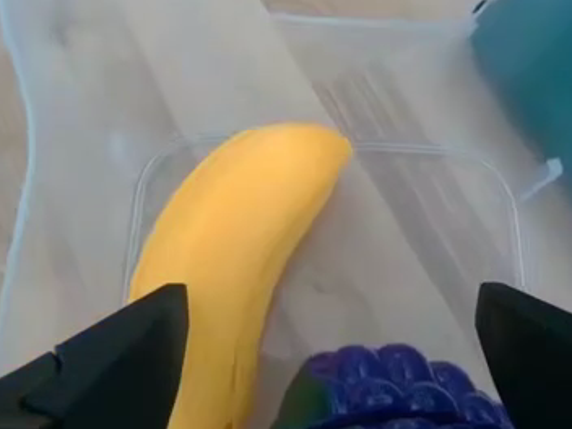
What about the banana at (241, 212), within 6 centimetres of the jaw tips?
yes
